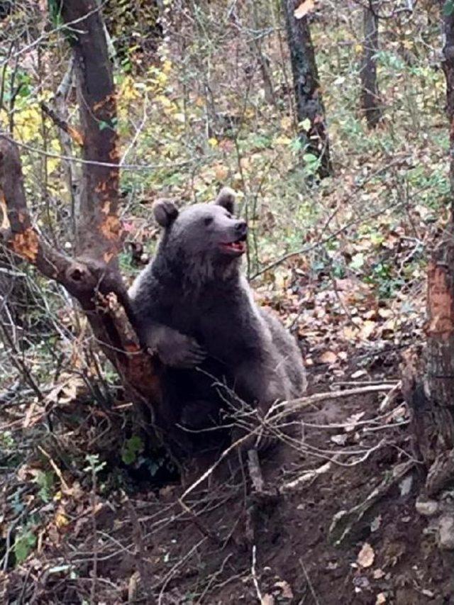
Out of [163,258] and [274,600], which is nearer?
[274,600]

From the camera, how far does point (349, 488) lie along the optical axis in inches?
199

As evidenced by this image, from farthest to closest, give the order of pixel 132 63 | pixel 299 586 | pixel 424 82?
pixel 132 63 → pixel 424 82 → pixel 299 586

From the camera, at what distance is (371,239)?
8.66 meters

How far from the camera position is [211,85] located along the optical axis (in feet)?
41.4

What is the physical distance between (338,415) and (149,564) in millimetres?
1389

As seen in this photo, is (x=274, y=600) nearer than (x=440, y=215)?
Yes

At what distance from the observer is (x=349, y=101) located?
13172mm

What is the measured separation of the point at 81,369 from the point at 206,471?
103cm

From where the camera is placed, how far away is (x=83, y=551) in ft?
18.7

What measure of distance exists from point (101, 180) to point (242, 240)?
0.90 metres

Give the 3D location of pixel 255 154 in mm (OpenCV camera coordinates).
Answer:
(326, -1684, 11453)

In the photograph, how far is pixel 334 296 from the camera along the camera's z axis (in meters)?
7.95

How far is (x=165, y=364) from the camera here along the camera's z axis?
595 centimetres

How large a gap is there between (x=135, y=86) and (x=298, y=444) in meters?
6.61

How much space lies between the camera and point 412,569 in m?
4.41

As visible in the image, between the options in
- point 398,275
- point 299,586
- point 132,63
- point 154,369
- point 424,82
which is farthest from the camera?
point 132,63

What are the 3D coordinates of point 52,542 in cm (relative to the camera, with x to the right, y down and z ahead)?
(-103, 141, 591)

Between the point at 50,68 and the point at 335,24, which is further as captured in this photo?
the point at 335,24

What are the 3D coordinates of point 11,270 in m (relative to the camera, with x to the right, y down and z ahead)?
(-1.46, -0.22, 6.82)

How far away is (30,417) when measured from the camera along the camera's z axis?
637cm

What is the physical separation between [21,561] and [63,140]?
10.4 ft

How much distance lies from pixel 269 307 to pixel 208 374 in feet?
6.45
